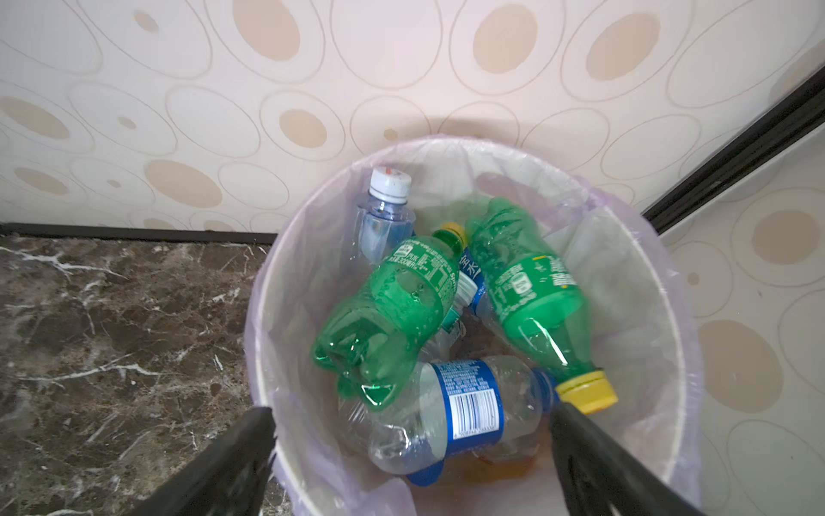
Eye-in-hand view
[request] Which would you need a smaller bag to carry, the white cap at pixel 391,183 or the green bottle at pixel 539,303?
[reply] The white cap.
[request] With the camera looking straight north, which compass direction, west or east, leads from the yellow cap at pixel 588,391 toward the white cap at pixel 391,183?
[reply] West.
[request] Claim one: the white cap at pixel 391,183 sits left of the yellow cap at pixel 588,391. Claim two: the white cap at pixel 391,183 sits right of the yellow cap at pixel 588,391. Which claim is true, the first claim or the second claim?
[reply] The first claim.
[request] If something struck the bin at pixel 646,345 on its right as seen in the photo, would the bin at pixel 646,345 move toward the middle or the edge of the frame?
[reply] The middle.
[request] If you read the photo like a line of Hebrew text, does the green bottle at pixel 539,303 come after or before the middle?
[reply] Before.
